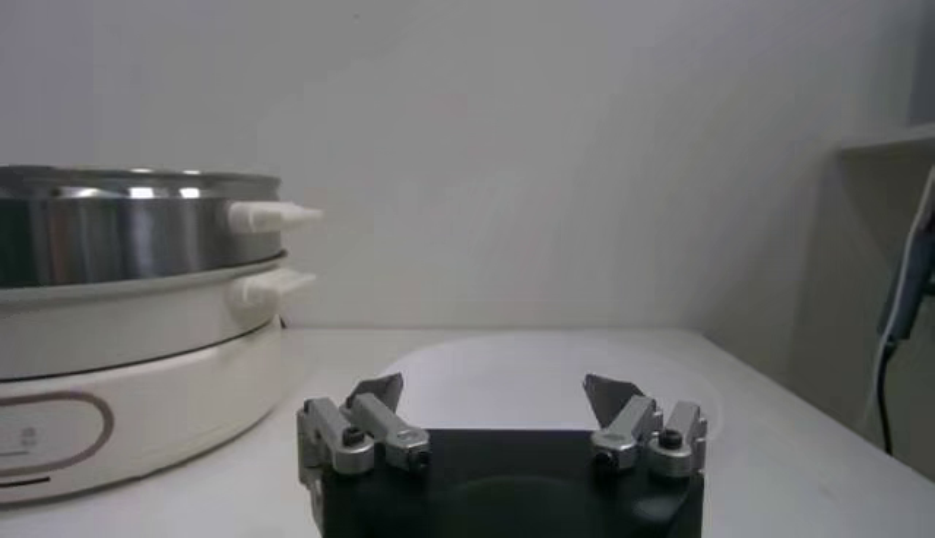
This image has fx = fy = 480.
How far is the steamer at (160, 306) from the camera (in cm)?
34.6
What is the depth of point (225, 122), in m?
0.711
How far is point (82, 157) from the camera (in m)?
0.721
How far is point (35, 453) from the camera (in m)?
0.307
